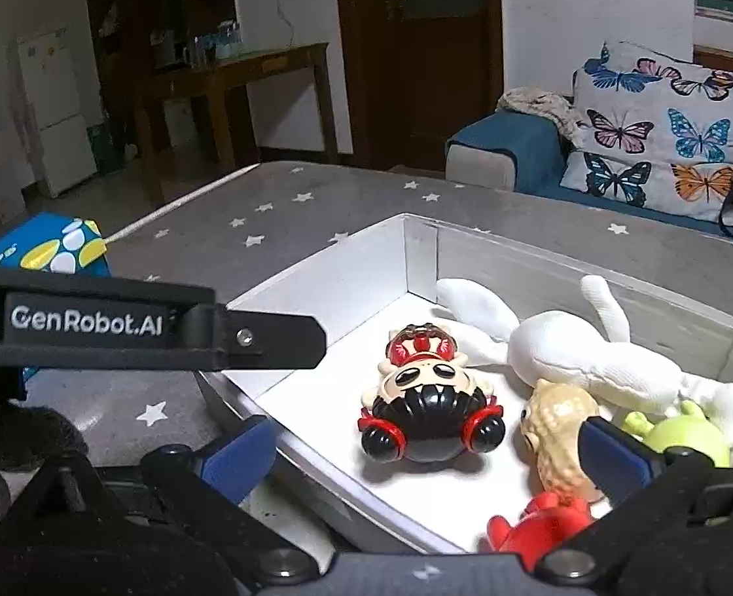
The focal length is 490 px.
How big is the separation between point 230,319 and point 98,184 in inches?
167.71

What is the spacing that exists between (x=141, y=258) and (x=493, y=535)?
1.635 feet

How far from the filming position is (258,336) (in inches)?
5.79

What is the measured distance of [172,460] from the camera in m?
0.086

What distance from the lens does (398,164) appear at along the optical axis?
2634 mm

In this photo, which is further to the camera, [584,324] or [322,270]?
[322,270]

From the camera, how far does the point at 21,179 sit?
11.458 ft

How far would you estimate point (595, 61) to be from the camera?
145.7cm

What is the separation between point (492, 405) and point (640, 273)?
249mm

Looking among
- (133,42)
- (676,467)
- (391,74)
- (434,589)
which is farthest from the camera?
(133,42)

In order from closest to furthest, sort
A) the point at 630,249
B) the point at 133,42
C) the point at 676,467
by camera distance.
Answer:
the point at 676,467
the point at 630,249
the point at 133,42

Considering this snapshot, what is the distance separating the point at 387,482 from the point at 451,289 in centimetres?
14.3

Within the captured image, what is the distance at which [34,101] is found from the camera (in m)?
3.105

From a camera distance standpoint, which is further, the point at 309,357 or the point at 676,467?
the point at 309,357

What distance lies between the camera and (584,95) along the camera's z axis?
1.390m

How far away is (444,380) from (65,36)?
15.018ft

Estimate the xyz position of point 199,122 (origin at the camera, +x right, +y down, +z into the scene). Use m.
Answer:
(-1.387, -1.408, 3.634)

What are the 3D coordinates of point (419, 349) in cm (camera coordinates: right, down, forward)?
(2.9, 2.8, 26.6)

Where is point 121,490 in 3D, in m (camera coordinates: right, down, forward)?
(-0.046, 0.035, 0.077)

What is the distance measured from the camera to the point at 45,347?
0.080 m

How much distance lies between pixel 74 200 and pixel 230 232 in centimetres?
367.0

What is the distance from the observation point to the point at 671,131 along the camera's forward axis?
1.207 m

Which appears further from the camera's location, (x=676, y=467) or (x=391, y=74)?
(x=391, y=74)
